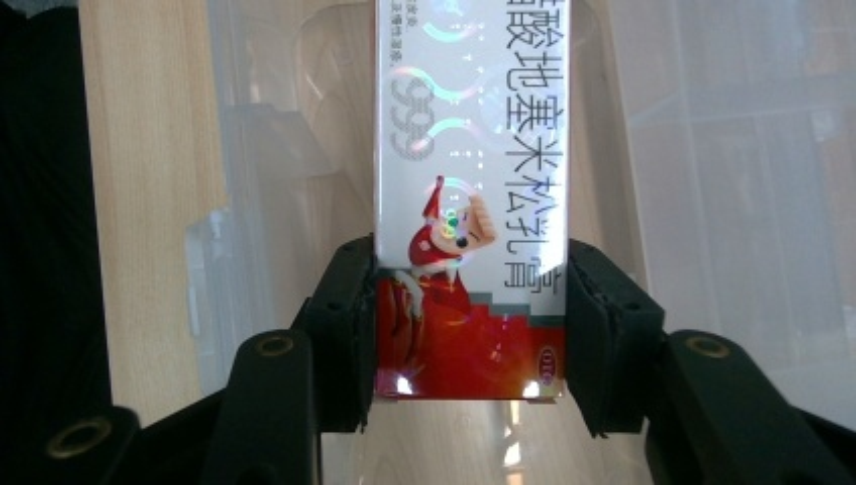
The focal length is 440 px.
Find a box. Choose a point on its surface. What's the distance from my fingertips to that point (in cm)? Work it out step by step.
Where the fingertips would meet: at (462, 267), depth ≈ 11.2 cm
Box: at (473, 73), depth ≈ 9.0 cm
Forward = object depth − fingertip depth = 9.0 − 11.2 = -2.2 cm
Right of the fingertips ≈ 0.1 cm
Down from the fingertips ≈ -4.1 cm
Total distance = √(forward² + right² + down²) = √((-2.2)² + 0.1² + (-4.1)²) = 4.7 cm
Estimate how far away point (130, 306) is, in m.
0.226
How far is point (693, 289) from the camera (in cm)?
24.7
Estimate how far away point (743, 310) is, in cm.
24.9
